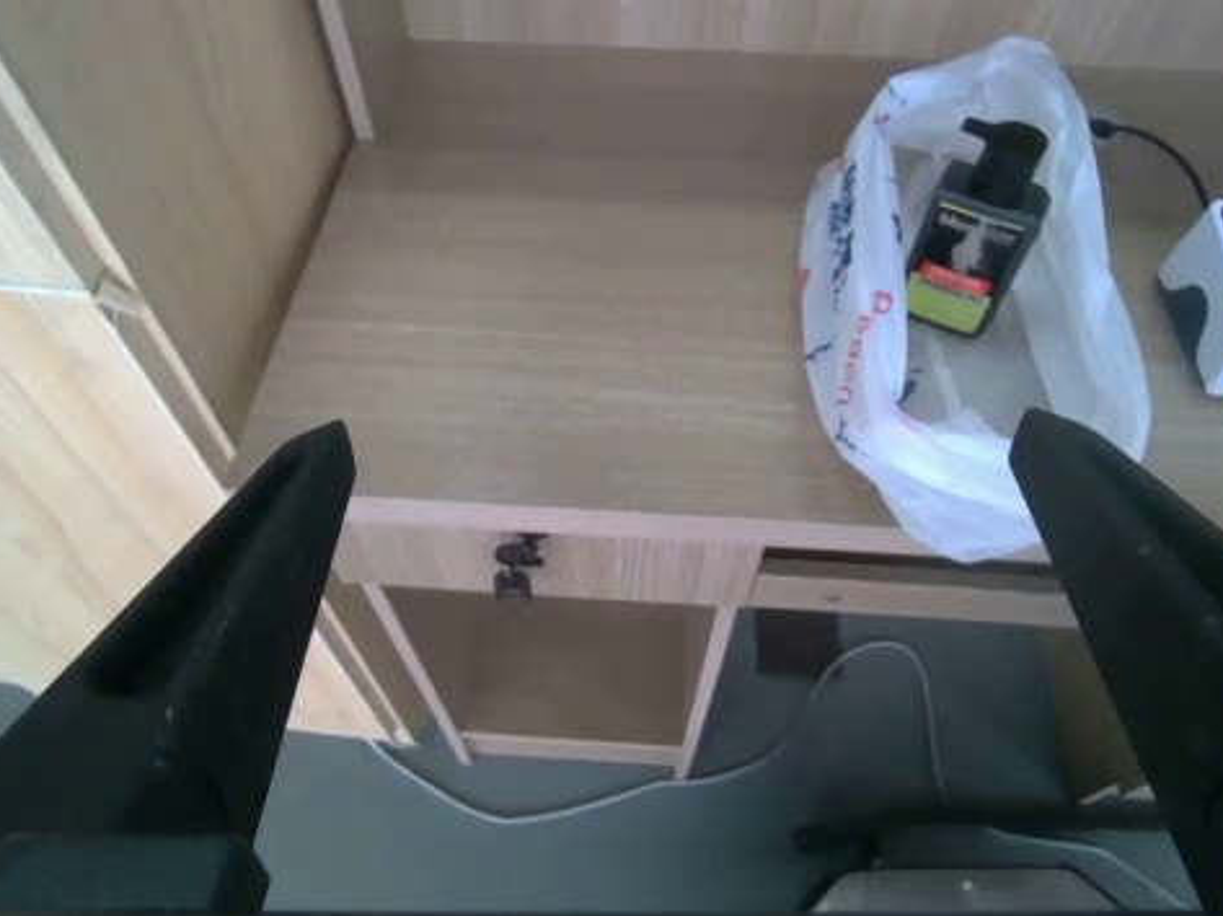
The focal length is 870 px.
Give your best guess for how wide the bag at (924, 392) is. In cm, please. Approx. 16.9 cm.
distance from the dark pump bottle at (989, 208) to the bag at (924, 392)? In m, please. Approx. 0.112 m.
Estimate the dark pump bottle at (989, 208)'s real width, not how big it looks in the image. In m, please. Approx. 0.058 m.
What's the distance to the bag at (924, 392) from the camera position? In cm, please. Approx. 53.3 cm.
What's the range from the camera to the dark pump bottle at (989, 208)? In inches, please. Approx. 19.0 in.
